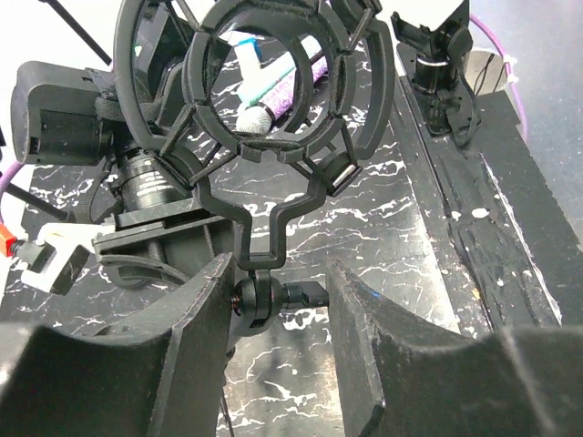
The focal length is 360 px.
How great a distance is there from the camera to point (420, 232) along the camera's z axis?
1.511 ft

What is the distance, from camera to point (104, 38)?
712 millimetres

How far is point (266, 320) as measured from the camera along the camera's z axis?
0.138 m

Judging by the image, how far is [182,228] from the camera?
0.263 meters

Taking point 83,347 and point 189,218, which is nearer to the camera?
point 83,347

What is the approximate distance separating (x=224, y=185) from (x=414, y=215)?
29.6 cm

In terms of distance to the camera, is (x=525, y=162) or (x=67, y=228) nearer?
(x=67, y=228)

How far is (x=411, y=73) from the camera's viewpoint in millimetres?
553

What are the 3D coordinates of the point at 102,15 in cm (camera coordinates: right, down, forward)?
(-34.6, -39.2, 67.0)

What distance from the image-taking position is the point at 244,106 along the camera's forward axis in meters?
0.643

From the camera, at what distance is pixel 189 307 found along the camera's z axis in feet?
0.299

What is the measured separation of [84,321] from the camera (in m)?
0.547

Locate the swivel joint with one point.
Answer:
(257, 297)

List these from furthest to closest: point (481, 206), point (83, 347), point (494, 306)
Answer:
point (481, 206) > point (494, 306) > point (83, 347)

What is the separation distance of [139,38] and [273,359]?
37.0 centimetres

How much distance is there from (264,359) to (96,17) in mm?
694

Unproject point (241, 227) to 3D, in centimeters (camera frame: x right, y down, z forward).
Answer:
(-1.7, 0.2, 13.9)

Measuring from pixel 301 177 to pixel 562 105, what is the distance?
370mm
